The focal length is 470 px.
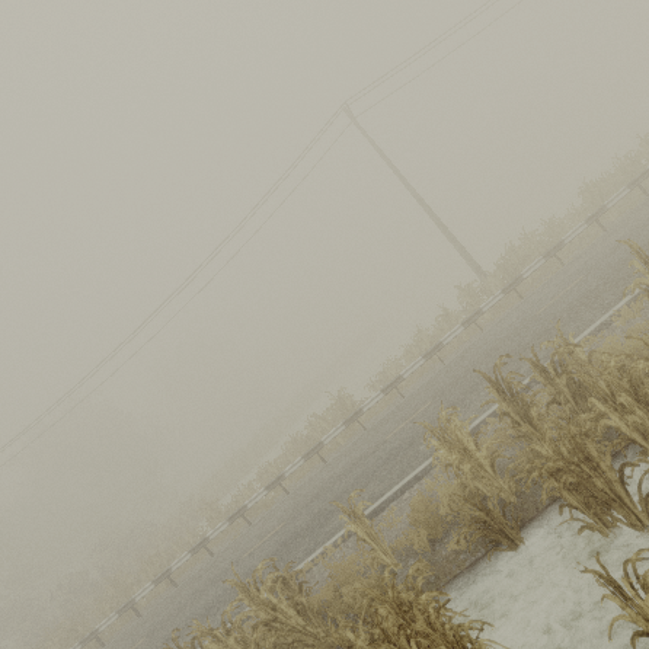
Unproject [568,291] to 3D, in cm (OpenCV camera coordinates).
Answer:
(710, -94, 1300)

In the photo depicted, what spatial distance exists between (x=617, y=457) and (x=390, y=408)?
12.6 metres

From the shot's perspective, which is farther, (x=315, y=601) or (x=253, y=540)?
(x=253, y=540)

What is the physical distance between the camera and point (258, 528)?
16656mm

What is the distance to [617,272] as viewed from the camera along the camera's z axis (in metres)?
11.3

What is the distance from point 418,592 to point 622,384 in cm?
366

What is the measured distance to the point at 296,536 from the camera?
41.4 ft

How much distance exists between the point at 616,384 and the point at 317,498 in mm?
10641

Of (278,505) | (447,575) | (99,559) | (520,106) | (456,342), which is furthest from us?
(520,106)

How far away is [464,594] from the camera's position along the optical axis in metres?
6.58

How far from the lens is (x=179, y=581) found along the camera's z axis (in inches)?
804

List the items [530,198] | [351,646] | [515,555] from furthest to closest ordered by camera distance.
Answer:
[530,198] > [515,555] > [351,646]

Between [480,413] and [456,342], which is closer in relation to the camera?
[480,413]

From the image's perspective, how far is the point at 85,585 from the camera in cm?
3317

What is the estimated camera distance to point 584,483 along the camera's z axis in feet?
16.7

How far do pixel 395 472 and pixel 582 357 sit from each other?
5653 mm

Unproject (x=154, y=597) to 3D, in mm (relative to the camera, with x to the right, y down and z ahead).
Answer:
(-7316, 11936, 20998)

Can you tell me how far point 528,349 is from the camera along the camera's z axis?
11.4m

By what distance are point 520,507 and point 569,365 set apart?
7.47 feet

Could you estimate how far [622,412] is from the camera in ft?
18.4

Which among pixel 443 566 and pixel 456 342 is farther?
pixel 456 342
